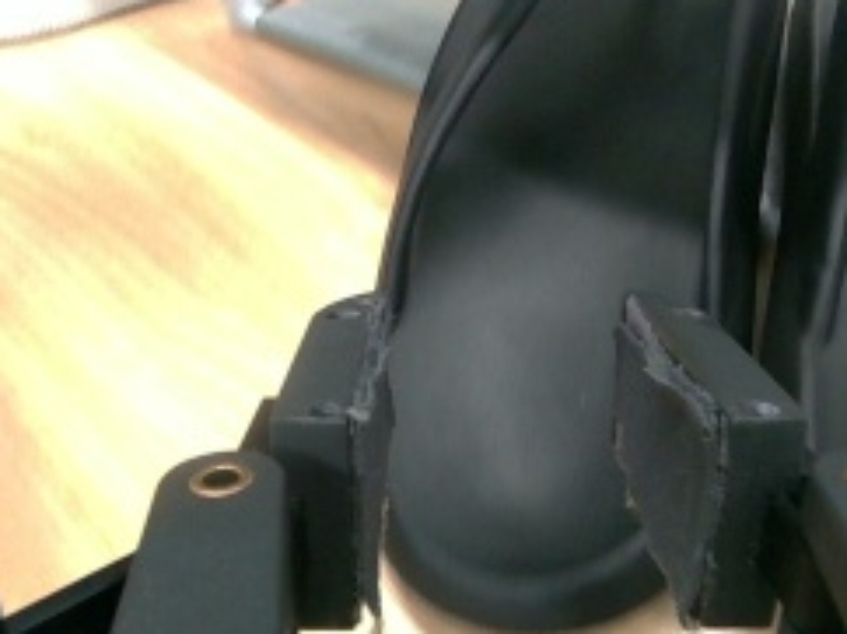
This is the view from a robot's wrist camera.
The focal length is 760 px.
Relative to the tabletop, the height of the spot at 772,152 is 0.029 meters.
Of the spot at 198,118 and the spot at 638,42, the spot at 198,118 is lower.
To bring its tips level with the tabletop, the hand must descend 0.086 meters.
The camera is 0.179 meters above the tabletop.
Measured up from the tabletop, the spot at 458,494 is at 0.022 meters.
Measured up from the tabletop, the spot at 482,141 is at 0.031 meters.
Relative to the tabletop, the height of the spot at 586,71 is 0.036 meters.
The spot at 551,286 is 0.025 meters above the tabletop.
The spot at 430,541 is 0.020 meters above the tabletop.
